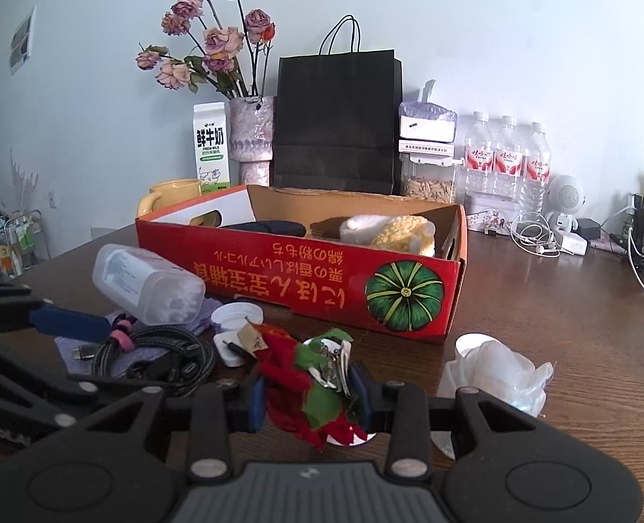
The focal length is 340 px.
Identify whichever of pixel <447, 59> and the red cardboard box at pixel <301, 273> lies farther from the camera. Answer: pixel <447, 59>
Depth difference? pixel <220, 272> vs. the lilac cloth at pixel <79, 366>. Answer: about 0.106 m
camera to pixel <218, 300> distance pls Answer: about 0.306 m
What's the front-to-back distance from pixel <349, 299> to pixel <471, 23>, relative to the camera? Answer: about 0.273 m
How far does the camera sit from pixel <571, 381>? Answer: about 0.196 m
